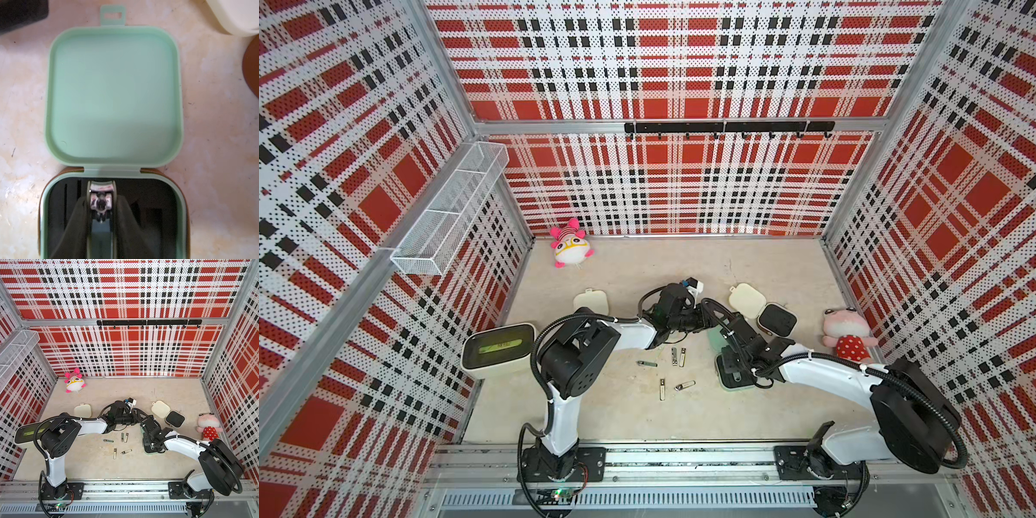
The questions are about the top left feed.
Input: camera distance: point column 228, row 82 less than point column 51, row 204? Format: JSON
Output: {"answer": false}
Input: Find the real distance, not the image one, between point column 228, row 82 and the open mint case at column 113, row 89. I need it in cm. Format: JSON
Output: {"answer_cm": 10.1}
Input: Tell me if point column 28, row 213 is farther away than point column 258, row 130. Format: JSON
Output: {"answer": false}
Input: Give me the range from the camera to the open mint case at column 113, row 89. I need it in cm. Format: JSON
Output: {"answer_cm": 13.0}
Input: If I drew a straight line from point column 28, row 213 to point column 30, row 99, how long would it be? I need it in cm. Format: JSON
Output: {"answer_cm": 9.6}
